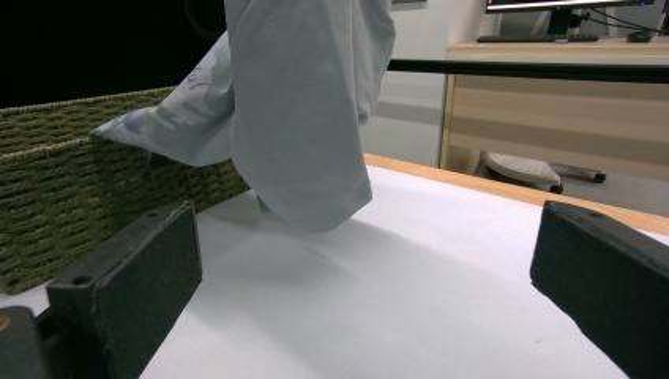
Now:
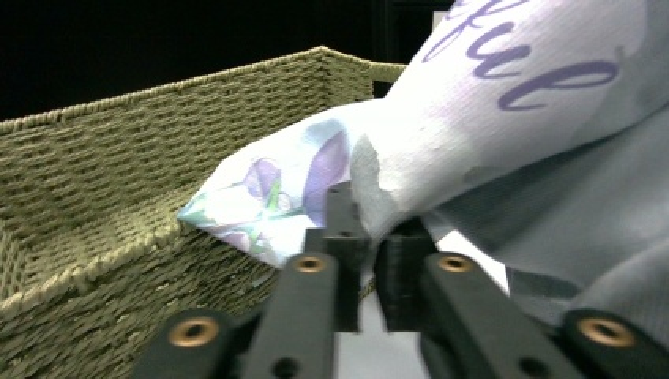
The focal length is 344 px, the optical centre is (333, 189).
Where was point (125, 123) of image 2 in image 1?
[46, 122]
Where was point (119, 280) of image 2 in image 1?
[62, 156]
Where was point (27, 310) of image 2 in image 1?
[23, 159]
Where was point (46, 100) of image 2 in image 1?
out of view
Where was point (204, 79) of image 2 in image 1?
[107, 98]
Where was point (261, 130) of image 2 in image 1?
hidden
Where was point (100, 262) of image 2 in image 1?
[55, 146]
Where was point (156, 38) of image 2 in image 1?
[63, 76]
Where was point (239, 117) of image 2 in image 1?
hidden
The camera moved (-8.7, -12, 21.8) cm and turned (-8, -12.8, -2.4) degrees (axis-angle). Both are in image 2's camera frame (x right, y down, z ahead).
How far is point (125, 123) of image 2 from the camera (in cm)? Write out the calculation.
In image 1: (46, 122)
Lens distortion: small
Corrected for the turn = (46, 122) rotated by (8, 12.8, 2.4) degrees = (153, 74)
Shift in y = 74 - 123 = -49 px
Pixels from centre = 74 - 189 = -115 px
Depth = (focal length * move down - pixels from centre * move ahead) / shift = (344 * (-12) - (-115) * 21.8) / (-49) = (-4128 - (-2507)) / (-49) = -1621 / (-49) = 33.1 cm
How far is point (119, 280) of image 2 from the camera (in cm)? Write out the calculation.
In image 1: (62, 156)
Lens distortion: small
Corrected for the turn = (62, 156) rotated by (8, 12.8, 2.4) degrees = (167, 105)
Shift in y = 105 - 280 = -175 px
Pixels from centre = 105 - 189 = -84 px
Depth = (focal length * move down - pixels from centre * move ahead) / shift = (344 * (-12) - (-84) * 21.8) / (-175) = (-4128 - (-1831.2)) / (-175) = -2296.8 / (-175) = 13.1 cm
